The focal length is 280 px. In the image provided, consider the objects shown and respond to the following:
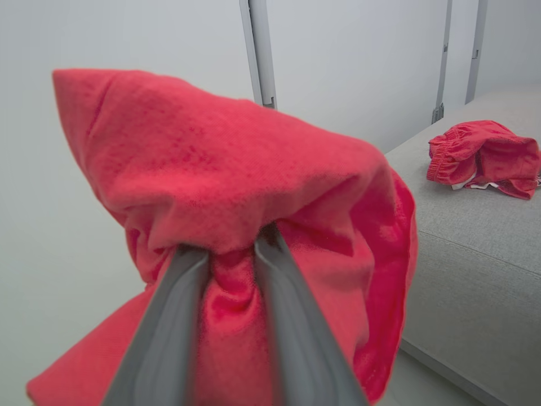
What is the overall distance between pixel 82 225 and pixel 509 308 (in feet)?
2.278

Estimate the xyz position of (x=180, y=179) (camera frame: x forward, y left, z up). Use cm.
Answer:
(8.5, 2.8, 0.8)

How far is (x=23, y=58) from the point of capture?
373 mm

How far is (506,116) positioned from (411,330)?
64.9cm

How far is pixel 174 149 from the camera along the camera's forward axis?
8.7 centimetres

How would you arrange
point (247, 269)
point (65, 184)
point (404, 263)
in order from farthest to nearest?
point (65, 184) > point (404, 263) > point (247, 269)

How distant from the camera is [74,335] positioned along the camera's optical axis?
0.560 meters

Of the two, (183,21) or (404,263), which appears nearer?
(404,263)

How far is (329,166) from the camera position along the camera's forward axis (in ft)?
0.311

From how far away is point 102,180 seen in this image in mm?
95

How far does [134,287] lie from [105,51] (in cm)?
50.8

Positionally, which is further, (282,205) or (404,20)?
(404,20)

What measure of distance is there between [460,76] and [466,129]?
3.537 feet

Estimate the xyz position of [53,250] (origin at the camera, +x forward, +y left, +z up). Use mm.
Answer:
(485, 417, -93)

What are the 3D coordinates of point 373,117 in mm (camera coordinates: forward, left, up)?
(1117, -402, 336)

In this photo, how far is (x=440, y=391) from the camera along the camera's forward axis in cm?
55.1

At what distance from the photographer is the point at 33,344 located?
0.507m

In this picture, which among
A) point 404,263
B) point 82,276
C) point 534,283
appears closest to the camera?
point 404,263

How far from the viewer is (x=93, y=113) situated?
90 millimetres

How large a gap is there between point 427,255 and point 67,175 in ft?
2.048

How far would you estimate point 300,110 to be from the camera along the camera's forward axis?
829 mm

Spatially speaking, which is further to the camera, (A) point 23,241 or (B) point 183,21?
(B) point 183,21

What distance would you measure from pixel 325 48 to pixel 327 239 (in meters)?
0.862
